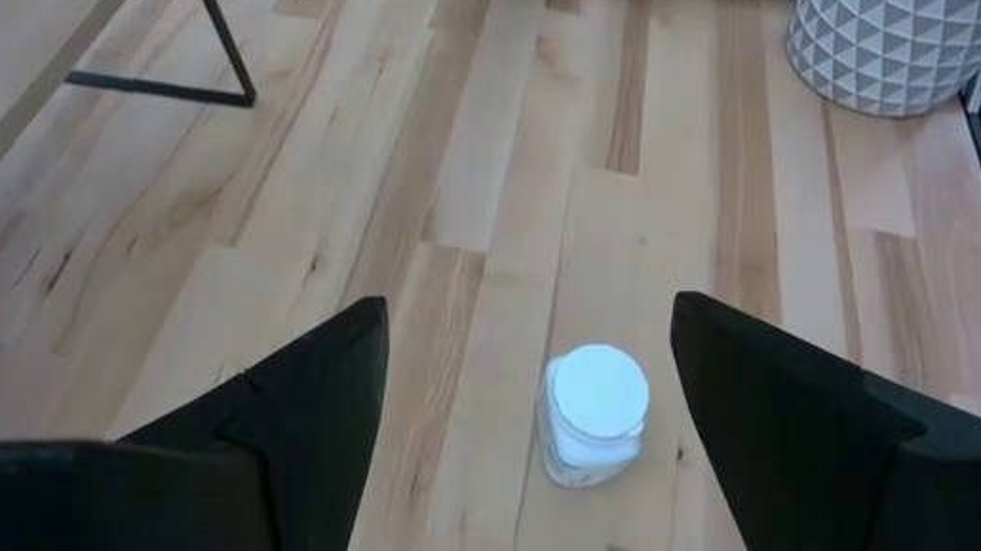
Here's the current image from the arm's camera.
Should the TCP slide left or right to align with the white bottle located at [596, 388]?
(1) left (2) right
2
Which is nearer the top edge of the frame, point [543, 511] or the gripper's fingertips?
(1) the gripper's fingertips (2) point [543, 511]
1
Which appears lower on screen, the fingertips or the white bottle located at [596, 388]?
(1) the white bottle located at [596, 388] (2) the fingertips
1
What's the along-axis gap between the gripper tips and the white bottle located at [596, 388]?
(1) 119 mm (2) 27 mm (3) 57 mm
1
